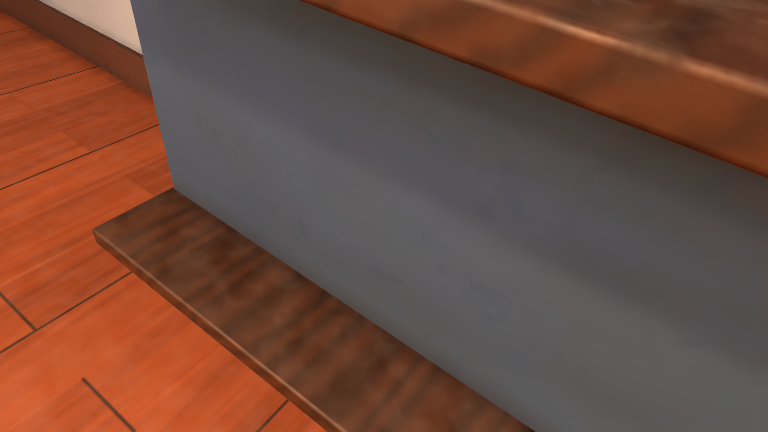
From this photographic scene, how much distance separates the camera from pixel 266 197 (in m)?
0.595

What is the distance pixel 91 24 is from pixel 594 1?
1.797 m

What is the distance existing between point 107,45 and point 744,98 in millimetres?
1782

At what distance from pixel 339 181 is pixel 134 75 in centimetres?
134.1

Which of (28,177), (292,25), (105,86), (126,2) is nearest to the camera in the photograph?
(292,25)

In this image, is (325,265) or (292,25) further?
(325,265)

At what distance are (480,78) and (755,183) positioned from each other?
0.180 metres

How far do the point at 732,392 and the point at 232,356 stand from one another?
765 millimetres

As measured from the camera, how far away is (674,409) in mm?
389

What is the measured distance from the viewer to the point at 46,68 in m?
1.590

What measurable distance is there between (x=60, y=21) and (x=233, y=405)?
5.104 feet

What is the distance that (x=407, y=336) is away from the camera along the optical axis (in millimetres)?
565

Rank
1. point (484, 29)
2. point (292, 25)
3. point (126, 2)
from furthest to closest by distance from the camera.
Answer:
point (126, 2) → point (292, 25) → point (484, 29)

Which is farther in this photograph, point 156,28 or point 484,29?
point 156,28

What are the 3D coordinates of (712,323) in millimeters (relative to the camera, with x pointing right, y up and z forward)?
(231, -76, 333)

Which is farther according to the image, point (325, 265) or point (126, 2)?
point (126, 2)

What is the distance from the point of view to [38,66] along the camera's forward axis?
1594 millimetres

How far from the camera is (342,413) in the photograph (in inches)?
19.81

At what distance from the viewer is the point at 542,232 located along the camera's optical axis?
379 millimetres

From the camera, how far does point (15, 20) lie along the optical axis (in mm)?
1839

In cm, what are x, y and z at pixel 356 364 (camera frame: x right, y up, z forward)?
(-3.2, -17.2, 54.8)

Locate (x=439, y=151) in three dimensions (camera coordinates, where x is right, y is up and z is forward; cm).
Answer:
(4.7, 5.4, 39.9)

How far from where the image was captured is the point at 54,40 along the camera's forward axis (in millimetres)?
1739
